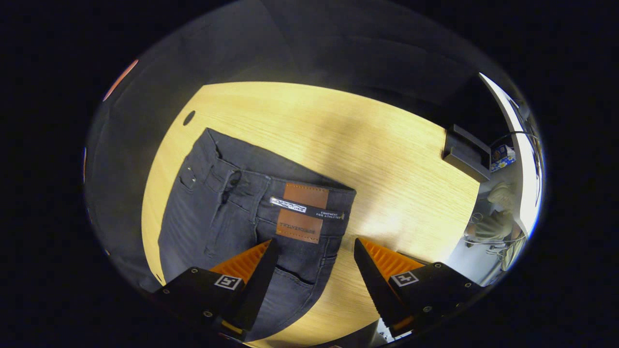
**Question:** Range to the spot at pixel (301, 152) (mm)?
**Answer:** 193

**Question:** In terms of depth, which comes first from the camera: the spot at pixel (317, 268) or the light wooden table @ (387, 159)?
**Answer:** spot at pixel (317, 268)

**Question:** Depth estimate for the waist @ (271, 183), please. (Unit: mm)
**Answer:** 164

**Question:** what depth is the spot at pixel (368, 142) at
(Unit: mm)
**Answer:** 172

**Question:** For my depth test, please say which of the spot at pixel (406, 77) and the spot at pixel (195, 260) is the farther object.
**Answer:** spot at pixel (406, 77)

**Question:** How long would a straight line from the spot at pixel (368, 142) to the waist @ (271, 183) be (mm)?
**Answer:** 125

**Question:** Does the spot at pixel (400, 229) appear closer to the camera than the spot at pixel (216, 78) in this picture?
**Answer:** yes

